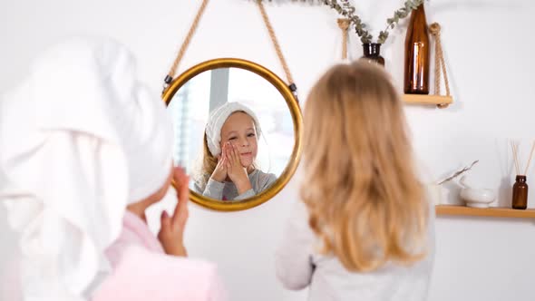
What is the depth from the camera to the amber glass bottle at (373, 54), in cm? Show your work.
Edges: (379, 43), (379, 64)
Real size parallel to the image plane ≈ 5.8 cm
Size in pixels = 64 − 43 = 21 px
Focal length ≈ 710 px
Depth = focal length × real size / size in pixels = 710 × 5.8 / 21 = 196.1 cm
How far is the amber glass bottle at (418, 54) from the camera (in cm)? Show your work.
Edges: (419, 5), (416, 94)
Real size parallel to the image plane ≈ 24.7 cm
Size in pixels = √((419 − 416)² + (94 − 5)²) = 89 px
Depth = focal length × real size / size in pixels = 710 × 24.7 / 89 = 197.0 cm
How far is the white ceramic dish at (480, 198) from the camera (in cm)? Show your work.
Edges: (460, 195), (496, 198)
Real size parallel to the image plane ≈ 9.8 cm
Size in pixels = √((496 − 460)² + (198 − 195)²) = 36 px
Depth = focal length × real size / size in pixels = 710 × 9.8 / 36 = 193.3 cm
